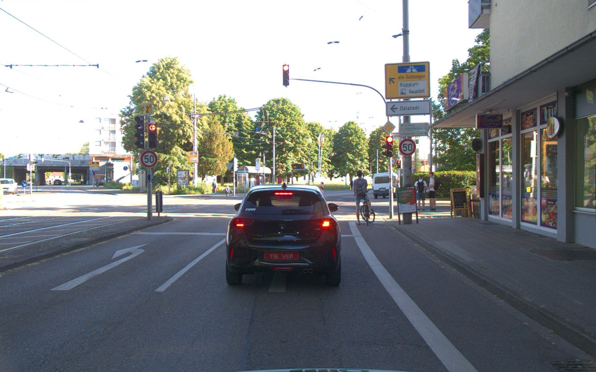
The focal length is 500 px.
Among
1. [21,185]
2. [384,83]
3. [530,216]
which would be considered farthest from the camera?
[21,185]

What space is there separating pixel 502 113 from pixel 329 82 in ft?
27.8

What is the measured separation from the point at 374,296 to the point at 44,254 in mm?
6406

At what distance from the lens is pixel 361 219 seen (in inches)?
706

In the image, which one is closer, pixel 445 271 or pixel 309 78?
pixel 445 271

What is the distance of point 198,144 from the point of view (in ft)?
204

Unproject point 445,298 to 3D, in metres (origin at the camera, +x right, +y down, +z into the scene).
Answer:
(1.90, 1.47, 6.66)

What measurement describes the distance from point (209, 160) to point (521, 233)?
52700 mm

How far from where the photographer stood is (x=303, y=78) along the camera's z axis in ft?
68.4

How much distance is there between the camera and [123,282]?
294 inches

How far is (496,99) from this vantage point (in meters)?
12.1

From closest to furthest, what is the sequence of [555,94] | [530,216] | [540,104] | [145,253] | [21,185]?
[145,253] → [555,94] → [540,104] → [530,216] → [21,185]

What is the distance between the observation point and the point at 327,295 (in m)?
6.80

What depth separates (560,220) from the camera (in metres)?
11.0

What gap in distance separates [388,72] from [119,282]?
12744 millimetres

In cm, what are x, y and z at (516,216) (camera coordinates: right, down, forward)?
(590, 87, 1381)

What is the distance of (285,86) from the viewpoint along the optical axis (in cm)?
2060

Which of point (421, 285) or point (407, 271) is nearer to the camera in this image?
point (421, 285)

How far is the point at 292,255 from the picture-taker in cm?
691

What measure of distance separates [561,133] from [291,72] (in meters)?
11.9

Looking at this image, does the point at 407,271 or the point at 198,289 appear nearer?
the point at 198,289

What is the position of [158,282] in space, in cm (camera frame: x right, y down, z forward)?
(-216, 142, 747)

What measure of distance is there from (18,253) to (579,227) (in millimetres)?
11205
